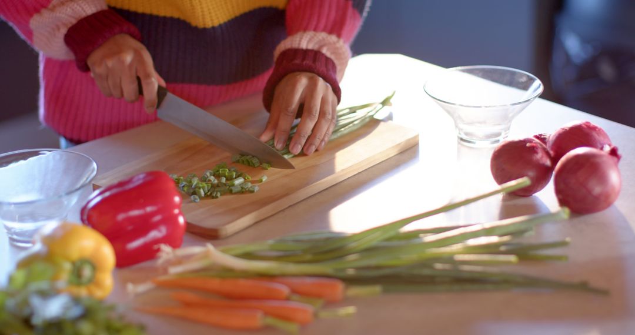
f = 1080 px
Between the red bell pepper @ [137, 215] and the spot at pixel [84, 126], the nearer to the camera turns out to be the red bell pepper @ [137, 215].
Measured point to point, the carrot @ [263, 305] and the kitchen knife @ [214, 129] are 332 millimeters apart.
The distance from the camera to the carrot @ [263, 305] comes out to 925 millimeters.
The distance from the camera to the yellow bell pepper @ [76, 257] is 915 millimeters.
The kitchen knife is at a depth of 1208 millimeters.
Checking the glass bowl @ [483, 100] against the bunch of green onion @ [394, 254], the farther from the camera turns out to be the glass bowl.
